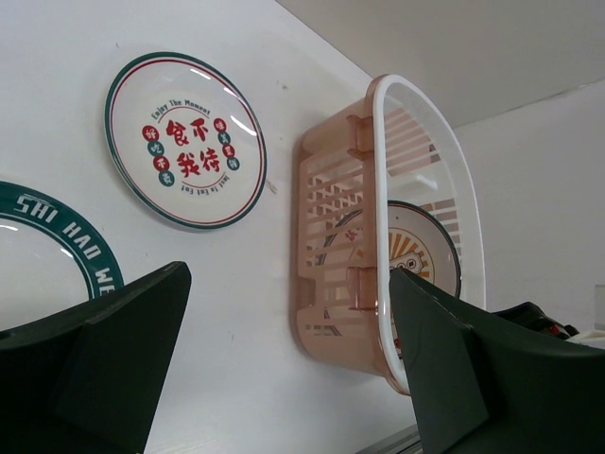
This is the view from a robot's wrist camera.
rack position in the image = 378,161
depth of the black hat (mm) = Can't see any black hat
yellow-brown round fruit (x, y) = Can't see any yellow-brown round fruit
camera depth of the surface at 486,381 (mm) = 71
